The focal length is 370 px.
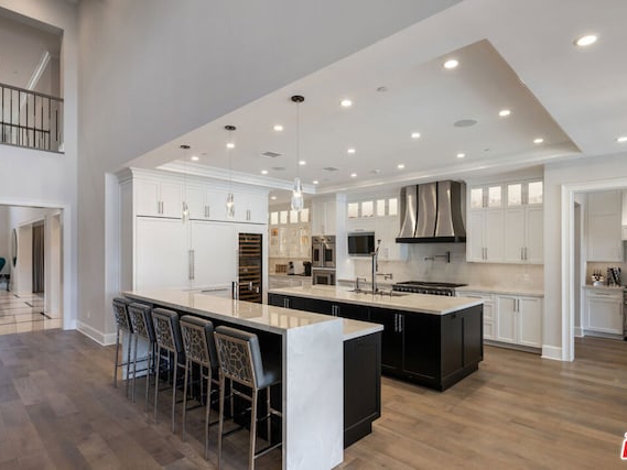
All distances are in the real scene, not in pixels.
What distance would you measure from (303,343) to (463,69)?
232 centimetres

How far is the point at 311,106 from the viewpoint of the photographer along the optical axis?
310 cm

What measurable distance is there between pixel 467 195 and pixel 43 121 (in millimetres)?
8758

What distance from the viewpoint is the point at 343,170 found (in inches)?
243

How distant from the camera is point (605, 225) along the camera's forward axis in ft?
20.4

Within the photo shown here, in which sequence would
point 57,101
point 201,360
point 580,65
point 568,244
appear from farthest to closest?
1. point 57,101
2. point 568,244
3. point 201,360
4. point 580,65

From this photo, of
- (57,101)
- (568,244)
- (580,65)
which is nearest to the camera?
(580,65)

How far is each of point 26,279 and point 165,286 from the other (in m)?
9.21

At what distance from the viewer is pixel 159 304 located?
3885 millimetres

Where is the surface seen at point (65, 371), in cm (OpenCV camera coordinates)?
(-303, 167, 461)

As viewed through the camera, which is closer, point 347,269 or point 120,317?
point 120,317

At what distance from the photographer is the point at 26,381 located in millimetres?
4270

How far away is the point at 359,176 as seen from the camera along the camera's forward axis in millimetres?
6752

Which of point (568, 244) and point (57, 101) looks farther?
point (57, 101)

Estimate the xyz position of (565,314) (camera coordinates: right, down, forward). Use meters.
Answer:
(3.40, 1.07, 4.92)

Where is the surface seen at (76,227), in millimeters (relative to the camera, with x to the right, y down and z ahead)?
(-4425, -145, 7036)

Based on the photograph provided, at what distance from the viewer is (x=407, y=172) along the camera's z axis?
6.39 metres

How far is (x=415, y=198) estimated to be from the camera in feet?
22.2

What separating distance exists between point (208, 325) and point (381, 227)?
5.18 metres

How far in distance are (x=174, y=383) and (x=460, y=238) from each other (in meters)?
4.89

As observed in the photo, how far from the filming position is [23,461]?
2.68m

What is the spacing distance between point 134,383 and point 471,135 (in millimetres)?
4744
